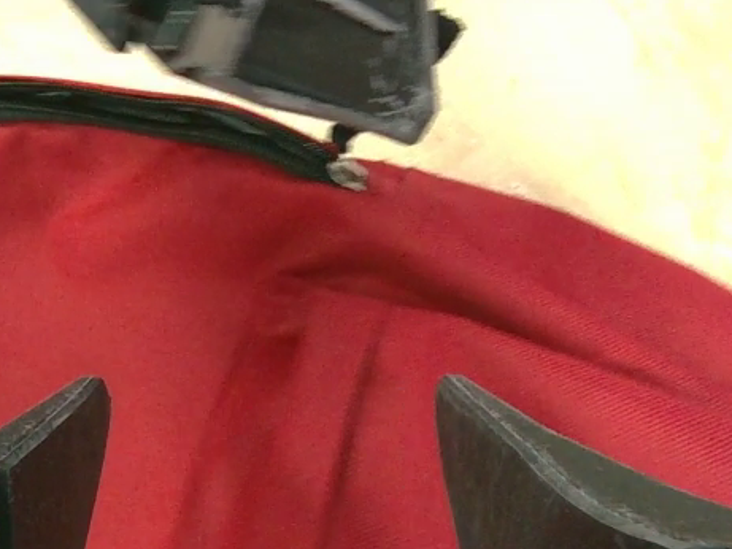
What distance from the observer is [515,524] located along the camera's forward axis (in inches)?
4.05

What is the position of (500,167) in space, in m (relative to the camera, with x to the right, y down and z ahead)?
(0.059, -0.048, 0.323)

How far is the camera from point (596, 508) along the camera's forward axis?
0.080 metres

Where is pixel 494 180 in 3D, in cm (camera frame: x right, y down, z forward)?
(5.6, -4.2, 32.1)

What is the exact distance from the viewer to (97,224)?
241 millimetres

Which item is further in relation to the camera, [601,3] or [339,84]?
[601,3]

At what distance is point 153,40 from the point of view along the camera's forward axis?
10.6cm

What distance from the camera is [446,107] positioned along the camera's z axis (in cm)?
33.2

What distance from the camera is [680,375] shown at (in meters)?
0.228

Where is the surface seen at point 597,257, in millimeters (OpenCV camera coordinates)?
(77, -5, 244)

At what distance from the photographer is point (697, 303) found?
24.1 centimetres

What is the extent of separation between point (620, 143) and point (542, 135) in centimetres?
3.5

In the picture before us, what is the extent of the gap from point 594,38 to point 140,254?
0.787 feet

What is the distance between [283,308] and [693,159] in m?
0.205

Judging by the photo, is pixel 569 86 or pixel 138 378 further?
pixel 569 86

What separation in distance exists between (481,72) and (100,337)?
0.703ft

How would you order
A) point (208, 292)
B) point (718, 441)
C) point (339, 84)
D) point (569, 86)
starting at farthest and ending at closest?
point (569, 86), point (208, 292), point (718, 441), point (339, 84)

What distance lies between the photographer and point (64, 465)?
111 mm

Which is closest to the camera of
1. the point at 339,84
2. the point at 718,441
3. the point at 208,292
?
the point at 339,84

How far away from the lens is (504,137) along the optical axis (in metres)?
0.328

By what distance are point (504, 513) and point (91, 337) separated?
0.582ft

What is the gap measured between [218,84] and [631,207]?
0.783ft

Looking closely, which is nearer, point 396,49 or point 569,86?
point 396,49
